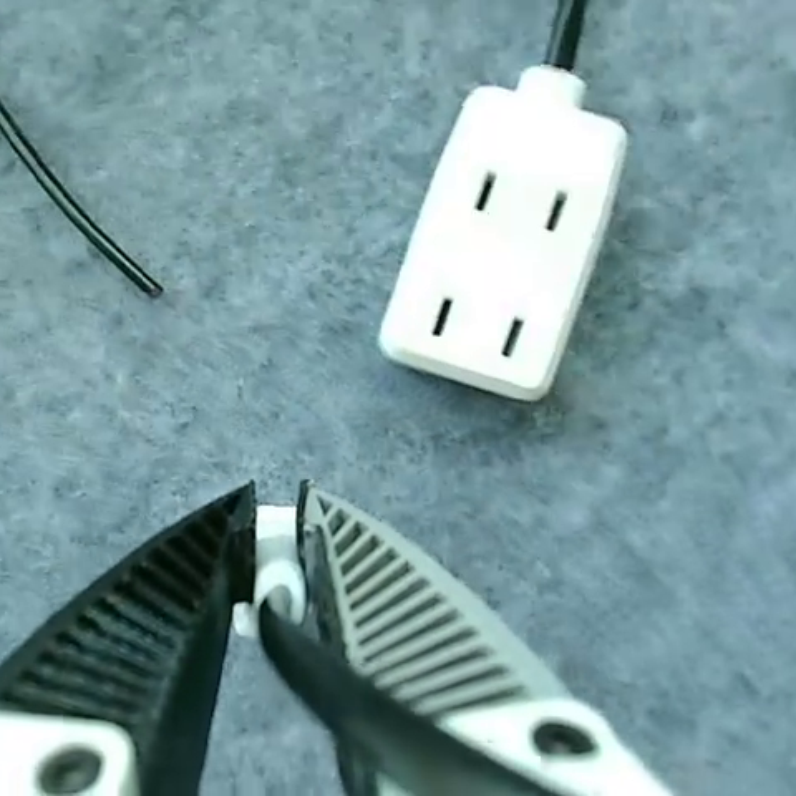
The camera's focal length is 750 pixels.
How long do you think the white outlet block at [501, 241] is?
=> around 6cm
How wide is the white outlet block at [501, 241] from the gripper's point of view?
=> Roughly 3cm.
